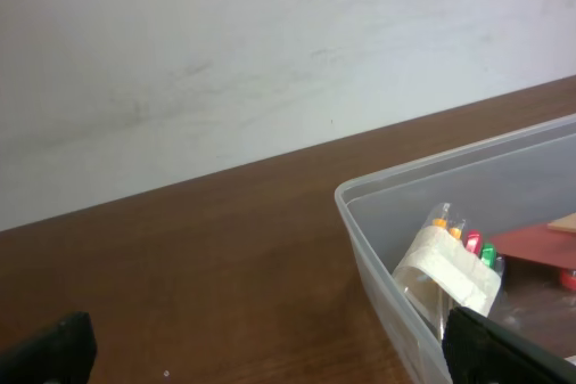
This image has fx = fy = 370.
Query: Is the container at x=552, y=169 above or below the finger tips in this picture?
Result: Above
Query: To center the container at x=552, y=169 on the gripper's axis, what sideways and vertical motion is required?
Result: Right: 242 millimetres and down: 44 millimetres
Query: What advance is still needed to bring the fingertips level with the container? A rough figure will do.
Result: About 225 millimetres
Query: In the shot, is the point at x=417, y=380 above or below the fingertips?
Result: Below
